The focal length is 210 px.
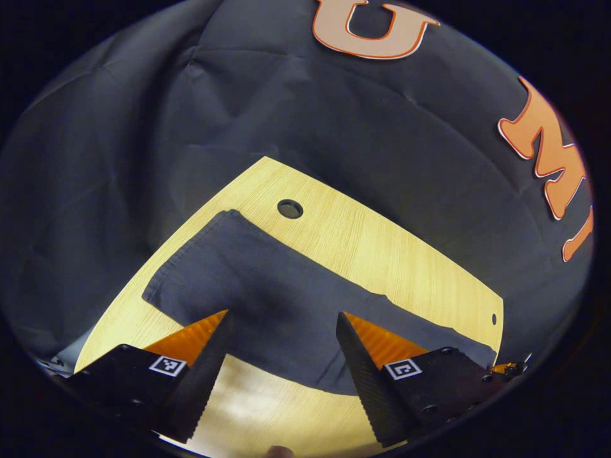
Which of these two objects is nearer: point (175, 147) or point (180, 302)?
point (180, 302)

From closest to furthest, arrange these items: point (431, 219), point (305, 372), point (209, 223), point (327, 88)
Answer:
point (305, 372) → point (209, 223) → point (327, 88) → point (431, 219)

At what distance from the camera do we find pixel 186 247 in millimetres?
283

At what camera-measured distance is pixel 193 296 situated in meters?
0.240

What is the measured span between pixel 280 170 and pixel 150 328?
1.619 feet

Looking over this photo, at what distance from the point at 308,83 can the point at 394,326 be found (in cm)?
65.3

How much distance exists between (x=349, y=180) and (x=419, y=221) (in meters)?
0.235

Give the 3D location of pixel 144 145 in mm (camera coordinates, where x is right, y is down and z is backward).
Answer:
(-463, -286, -410)

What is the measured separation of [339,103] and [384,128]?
131 millimetres

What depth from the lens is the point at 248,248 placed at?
32.7 cm

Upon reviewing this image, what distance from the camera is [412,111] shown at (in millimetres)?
321

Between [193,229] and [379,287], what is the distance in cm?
37.1

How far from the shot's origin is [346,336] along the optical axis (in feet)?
0.390

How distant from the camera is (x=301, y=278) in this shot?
325 mm

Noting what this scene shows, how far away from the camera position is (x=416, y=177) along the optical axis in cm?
42.9

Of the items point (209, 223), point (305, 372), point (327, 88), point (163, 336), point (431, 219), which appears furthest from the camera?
point (431, 219)

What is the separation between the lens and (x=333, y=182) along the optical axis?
0.584 meters

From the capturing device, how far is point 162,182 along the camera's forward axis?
577 millimetres

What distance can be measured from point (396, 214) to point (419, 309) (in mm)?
295

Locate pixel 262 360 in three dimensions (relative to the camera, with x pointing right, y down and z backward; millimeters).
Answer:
(-53, 202, -215)

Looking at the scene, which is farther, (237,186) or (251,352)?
(237,186)

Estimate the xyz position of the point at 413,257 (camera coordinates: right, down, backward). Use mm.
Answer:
(277, 79, -463)
